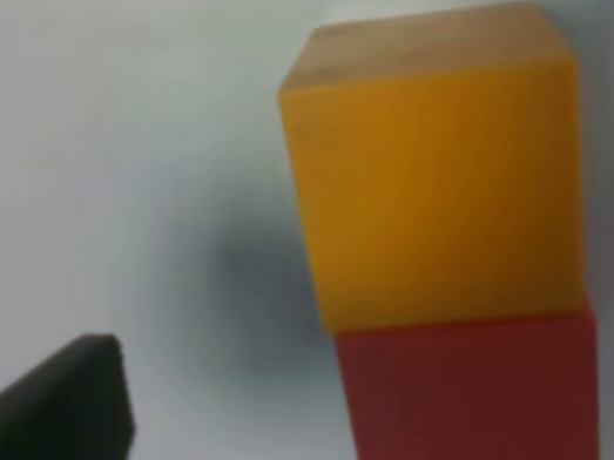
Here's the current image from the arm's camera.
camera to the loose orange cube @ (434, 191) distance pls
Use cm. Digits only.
10.6
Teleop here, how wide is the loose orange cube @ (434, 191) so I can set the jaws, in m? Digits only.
0.041
